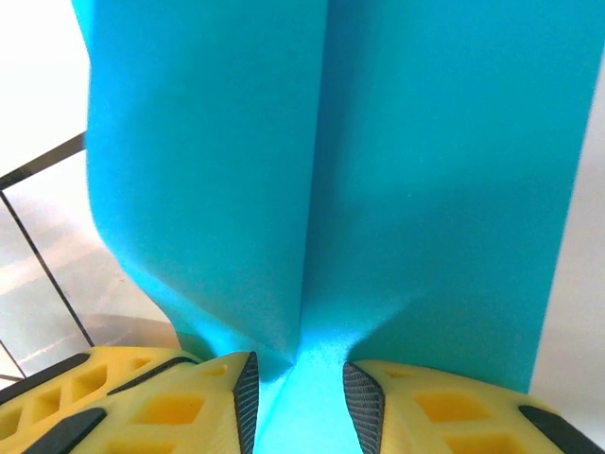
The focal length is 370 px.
**Check whether pixel (267,222) lies at a greater depth than pixel (150,287).**
no

**How long would a straight line from pixel (267,222) to pixel (330,166) be?**
1.8 cm

**Please estimate how far pixel (124,145) lies from pixel (348,363).**
6.9 cm

